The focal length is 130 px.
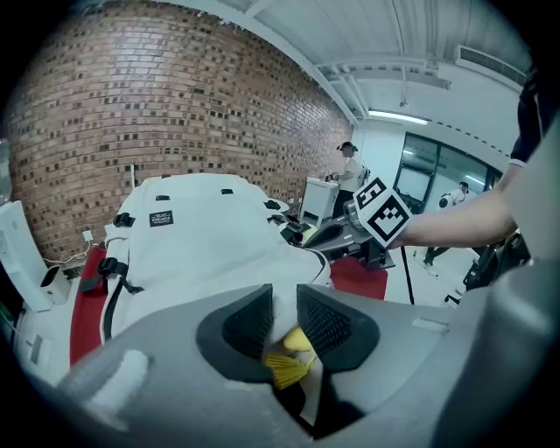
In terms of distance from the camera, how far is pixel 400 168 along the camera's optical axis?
256.9 cm

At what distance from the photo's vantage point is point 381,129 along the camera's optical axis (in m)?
2.537

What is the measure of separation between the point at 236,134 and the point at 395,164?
3658mm

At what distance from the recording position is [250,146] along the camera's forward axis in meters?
1.340

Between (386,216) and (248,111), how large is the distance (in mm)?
1574

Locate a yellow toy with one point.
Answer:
(297,340)

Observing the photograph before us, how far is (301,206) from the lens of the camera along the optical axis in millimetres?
2550

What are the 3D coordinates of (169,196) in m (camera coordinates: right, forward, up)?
(-0.254, 0.244, 0.054)

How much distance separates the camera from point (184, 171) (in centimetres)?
97.9

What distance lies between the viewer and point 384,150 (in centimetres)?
265.7

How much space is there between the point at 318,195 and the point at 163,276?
2.383 m

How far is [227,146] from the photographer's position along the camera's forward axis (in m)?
1.162

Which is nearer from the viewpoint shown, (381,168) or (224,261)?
(224,261)

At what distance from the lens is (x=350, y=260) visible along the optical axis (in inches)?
12.84

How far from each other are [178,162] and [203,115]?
0.472 meters

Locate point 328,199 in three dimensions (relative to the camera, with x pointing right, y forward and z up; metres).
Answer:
(0.833, 2.262, 0.378)

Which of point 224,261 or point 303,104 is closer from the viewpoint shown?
point 224,261

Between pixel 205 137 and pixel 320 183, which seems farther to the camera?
pixel 320 183
